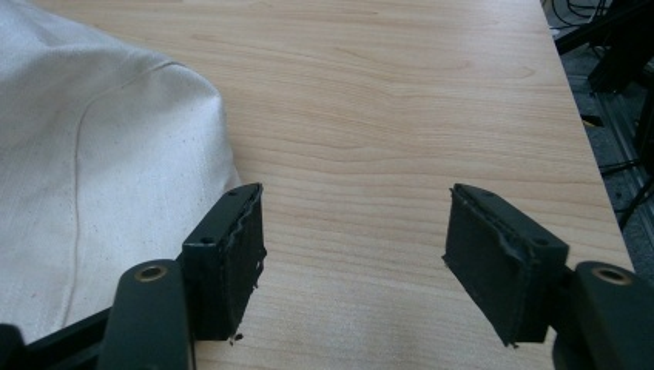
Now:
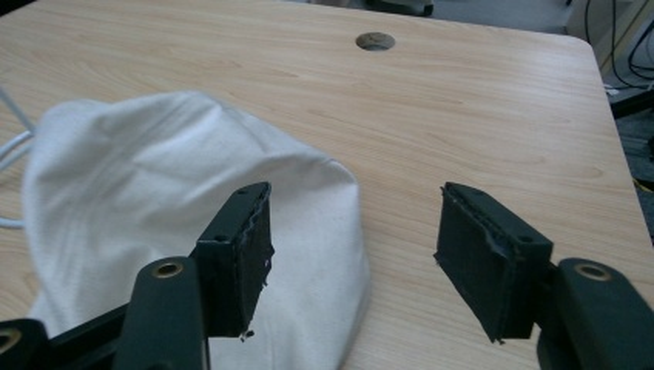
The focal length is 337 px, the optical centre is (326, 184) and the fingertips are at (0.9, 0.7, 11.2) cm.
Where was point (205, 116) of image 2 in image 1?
out of view
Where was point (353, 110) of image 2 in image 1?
[247, 31]
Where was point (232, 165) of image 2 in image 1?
out of view
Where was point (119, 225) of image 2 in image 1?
out of view
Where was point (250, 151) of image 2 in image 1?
[17, 42]
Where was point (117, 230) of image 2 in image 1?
out of view
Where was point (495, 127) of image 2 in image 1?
[415, 35]
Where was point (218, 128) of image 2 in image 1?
out of view
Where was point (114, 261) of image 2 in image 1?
out of view
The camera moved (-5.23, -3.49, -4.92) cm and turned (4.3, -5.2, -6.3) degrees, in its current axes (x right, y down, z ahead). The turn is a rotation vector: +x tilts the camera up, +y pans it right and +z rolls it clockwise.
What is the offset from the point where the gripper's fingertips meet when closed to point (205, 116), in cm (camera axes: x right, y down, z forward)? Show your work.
In image 1: out of view, so can't triangulate
Depth by eye ≈ 18.4 cm
Right of the camera = (x - centre x) · depth / focal length = (205 - 326) · 18.4 / 337 = -6.6 cm
Down from the camera = (y - centre y) · depth / focal length = (116 - 184) · 18.4 / 337 = -3.7 cm
From the fingertips = (right, down, depth) - fingertips = (-6.6, -3.7, 18.4) - (0.9, 0.7, 11.2) = (-7.5, -4.4, 7.2) cm
Between the fingers? no
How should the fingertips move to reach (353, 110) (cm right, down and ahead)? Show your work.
In image 1: (247, 31)
Lens distortion: small
Corrected for the turn = (247, 31) rotated by (-4.3, 5.2, 6.3) degrees = (296, 57)
Shift in x = 296 - 353 = -57 px
Pixels from centre = 296 - 326 = -30 px
Depth = (focal length · move right - pixels from centre · move ahead) / shift = (337 · (-5.23) - (-30) · (-4.92)) / (-57) = (-1762.51 - 147.6) / (-57) = -1910.11 / (-57) = 33.5 cm
Right of the camera = (x - centre x) · depth / focal length = (353 - 326) · 33.5 / 337 = 2.7 cm
Down from the camera = (y - centre y) · depth / focal length = (110 - 184) · 33.5 / 337 = -7.4 cm
From the fingertips = (right, down, depth) - fingertips = (2.7, -7.4, 33.5) - (0.9, 0.7, 11.2) = (1.8, -8.1, 22.3) cm
Between the fingers? no
